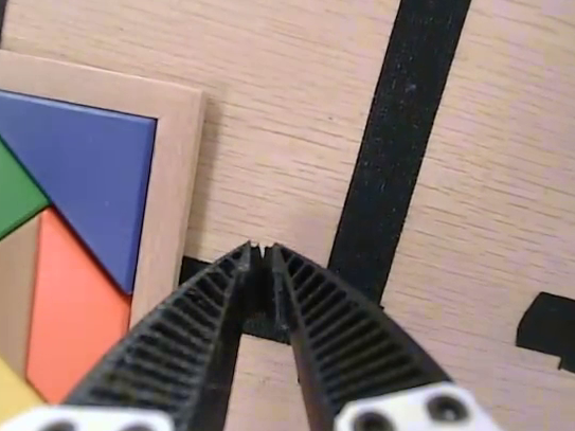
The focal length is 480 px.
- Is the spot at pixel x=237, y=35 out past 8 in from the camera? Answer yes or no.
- No.
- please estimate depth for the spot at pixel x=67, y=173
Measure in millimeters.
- ~127 mm.
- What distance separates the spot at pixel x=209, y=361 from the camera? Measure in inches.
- ~3.6 in.
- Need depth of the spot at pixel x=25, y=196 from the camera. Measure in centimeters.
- ~12.8 cm.
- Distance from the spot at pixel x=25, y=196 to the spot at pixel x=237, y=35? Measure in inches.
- ~2.8 in.
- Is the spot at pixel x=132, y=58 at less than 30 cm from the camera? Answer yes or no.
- Yes.
